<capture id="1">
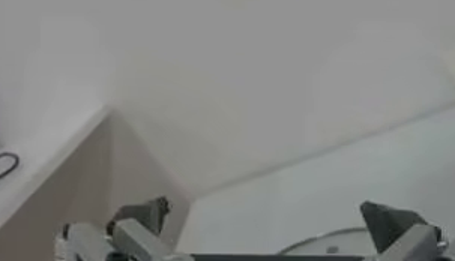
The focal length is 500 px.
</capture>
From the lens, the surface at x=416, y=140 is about 26.5 inches away.
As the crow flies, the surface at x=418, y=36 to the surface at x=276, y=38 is 7.8 inches.
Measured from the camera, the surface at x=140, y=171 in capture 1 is 33.3 inches away.
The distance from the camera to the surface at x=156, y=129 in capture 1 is 31.9 inches.
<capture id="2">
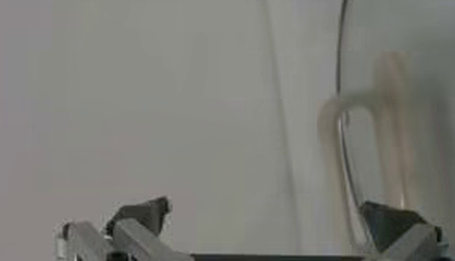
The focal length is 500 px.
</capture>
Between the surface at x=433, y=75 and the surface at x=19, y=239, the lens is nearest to the surface at x=433, y=75.
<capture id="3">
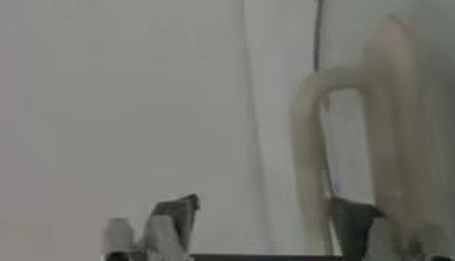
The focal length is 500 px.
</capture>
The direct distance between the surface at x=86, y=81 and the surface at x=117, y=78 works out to 1.3 inches.
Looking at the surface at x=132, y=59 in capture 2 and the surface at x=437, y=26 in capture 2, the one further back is the surface at x=132, y=59 in capture 2.
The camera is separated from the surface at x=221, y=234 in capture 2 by 24.2 inches.
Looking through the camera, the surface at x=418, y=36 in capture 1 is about 26.5 inches away.
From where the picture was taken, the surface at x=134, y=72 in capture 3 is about 20.3 inches away.
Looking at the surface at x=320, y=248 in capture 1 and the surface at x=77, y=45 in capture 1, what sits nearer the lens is the surface at x=320, y=248 in capture 1.
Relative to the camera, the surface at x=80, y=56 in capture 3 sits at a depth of 19.9 inches.
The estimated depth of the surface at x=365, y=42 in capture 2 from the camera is 13.8 inches.
